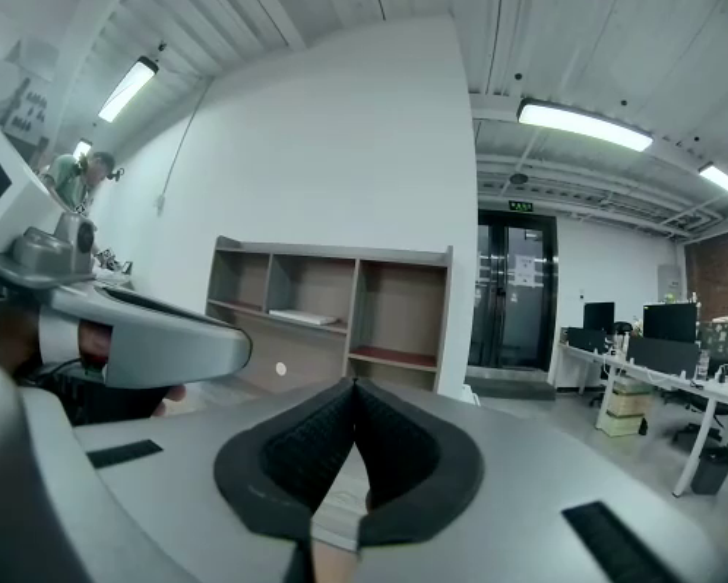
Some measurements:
Report the depth value at point <427, 366>.
=> 0.566 meters
Tell me how far into the scene point <272, 259> sits, measured from the camera.
=> 0.686 meters
Tell me the distance from the viewpoint to point <274, 352>.
=> 0.815 meters
Determine the distance from point <272, 259> to point <170, 287>.
=> 0.894 meters
Has point <162, 339> got more than 0.032 meters of space between it and the camera? (Y/N)
=> Y
Taking 2.5 meters as the threshold, is point <170, 287> beyond it from the camera? (Y/N)
=> N
